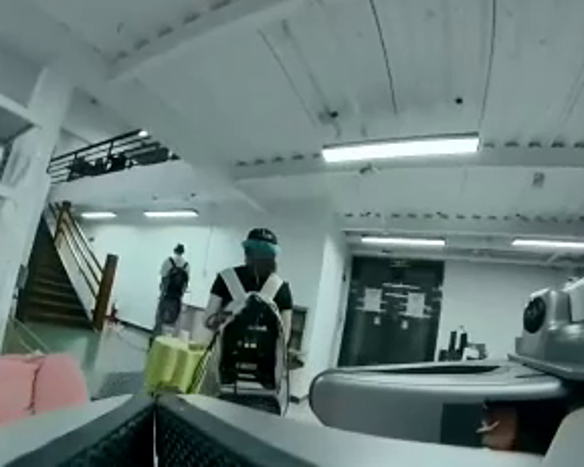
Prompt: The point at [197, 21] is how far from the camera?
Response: Around 1.628 m

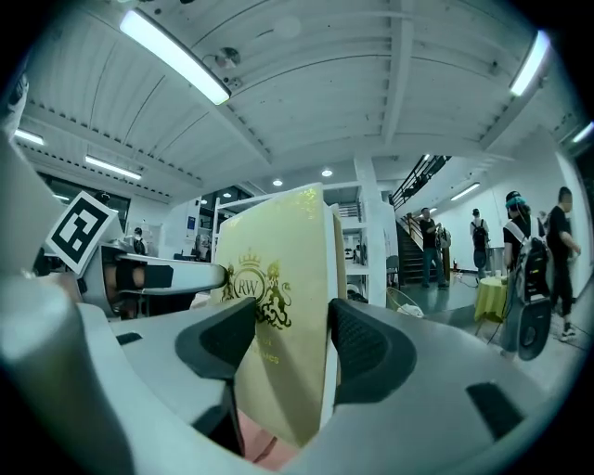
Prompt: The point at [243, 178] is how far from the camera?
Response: Around 2.496 m

